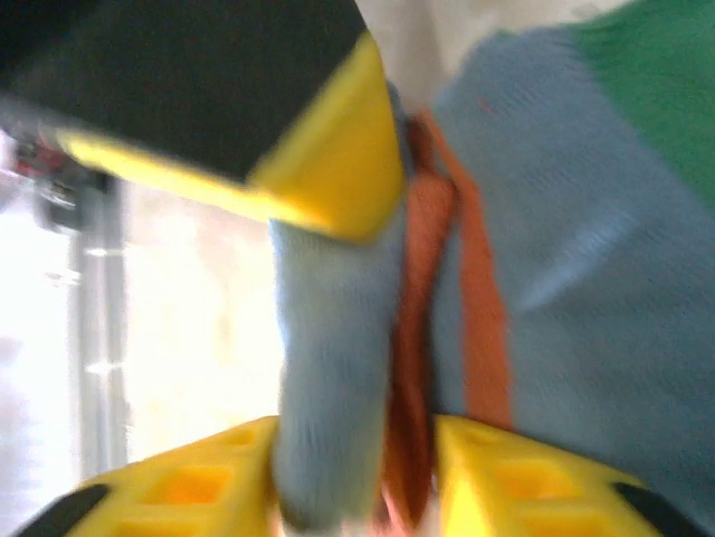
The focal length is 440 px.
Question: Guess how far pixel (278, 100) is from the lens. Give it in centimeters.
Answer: 6.9 centimeters

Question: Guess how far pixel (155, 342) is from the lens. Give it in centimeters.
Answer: 18.0 centimeters

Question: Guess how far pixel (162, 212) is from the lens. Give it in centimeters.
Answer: 19.0 centimeters

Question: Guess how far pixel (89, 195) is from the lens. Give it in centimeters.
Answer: 23.4 centimeters

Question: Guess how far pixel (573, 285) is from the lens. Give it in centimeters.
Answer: 7.9 centimeters

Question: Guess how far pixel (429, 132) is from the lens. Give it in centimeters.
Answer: 10.4 centimeters

